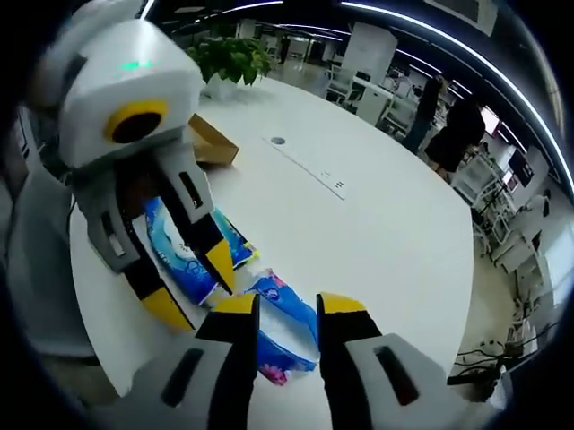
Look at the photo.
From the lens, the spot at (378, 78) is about 375 centimetres away.
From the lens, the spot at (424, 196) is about 50 centimetres away.
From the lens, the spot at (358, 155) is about 55 centimetres away.
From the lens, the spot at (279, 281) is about 22 centimetres away.
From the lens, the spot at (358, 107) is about 259 centimetres away.
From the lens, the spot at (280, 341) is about 16 centimetres away.
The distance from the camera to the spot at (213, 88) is 63 centimetres.
